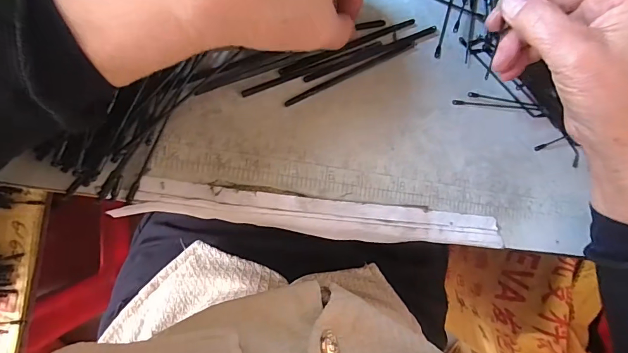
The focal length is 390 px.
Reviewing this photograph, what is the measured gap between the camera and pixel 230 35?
17.3 cm

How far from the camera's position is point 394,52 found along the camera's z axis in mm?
270

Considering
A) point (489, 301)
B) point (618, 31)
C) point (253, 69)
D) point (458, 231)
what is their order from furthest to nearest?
point (489, 301) → point (458, 231) → point (253, 69) → point (618, 31)

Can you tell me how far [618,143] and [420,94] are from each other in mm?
115

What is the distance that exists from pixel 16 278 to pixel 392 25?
0.460 metres

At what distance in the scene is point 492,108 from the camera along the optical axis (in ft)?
0.922

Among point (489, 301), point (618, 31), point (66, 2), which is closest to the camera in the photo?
point (66, 2)

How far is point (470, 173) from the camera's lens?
0.279 metres

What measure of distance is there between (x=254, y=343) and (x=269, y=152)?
11.5 centimetres

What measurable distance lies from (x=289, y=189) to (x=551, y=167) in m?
0.194

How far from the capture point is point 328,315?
237 mm

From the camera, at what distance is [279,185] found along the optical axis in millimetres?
257

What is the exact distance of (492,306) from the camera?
0.610 m

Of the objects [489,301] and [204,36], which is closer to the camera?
[204,36]

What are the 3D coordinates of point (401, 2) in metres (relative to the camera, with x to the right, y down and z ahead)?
(0.060, -0.120, 0.271)

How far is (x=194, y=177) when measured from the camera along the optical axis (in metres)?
0.249

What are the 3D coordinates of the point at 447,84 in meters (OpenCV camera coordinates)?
(0.093, -0.065, 0.275)

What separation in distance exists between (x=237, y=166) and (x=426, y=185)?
5.11 inches

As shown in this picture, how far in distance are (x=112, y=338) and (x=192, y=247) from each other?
0.326 ft

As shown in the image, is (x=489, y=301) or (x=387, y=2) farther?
(x=489, y=301)

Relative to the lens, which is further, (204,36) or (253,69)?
(253,69)

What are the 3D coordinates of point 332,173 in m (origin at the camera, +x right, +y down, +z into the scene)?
(0.012, -0.002, 0.263)

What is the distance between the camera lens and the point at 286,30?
0.605 feet
